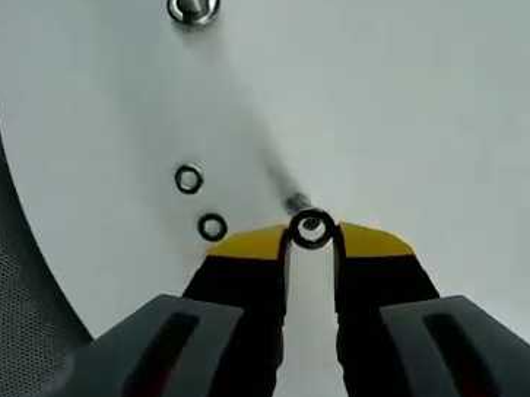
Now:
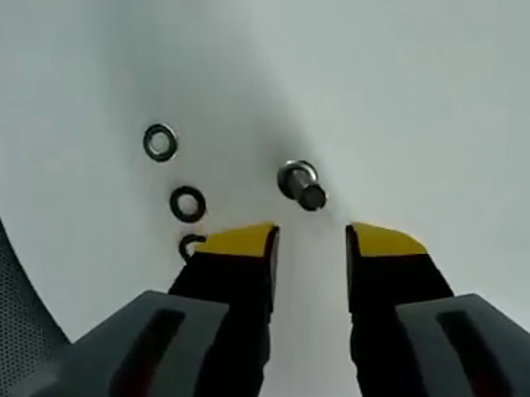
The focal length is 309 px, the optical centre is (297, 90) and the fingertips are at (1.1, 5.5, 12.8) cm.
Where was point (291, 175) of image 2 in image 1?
[296, 201]
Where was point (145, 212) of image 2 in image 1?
[176, 235]
